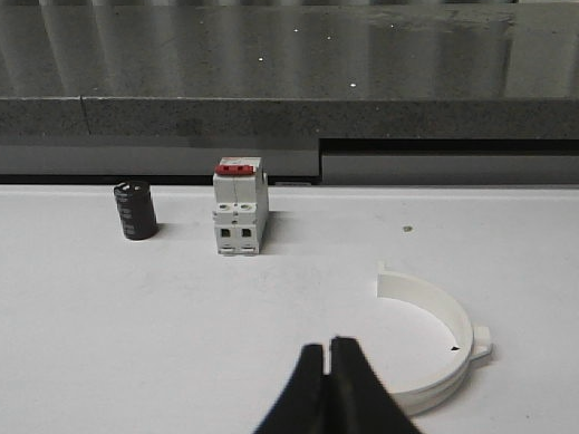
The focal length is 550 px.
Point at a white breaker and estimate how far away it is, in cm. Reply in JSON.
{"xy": [241, 212], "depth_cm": 44.9}
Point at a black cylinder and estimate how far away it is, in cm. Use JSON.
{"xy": [134, 202], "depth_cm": 47.5}
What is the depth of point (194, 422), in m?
0.319
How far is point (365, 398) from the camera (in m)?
0.088
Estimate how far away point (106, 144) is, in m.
0.567
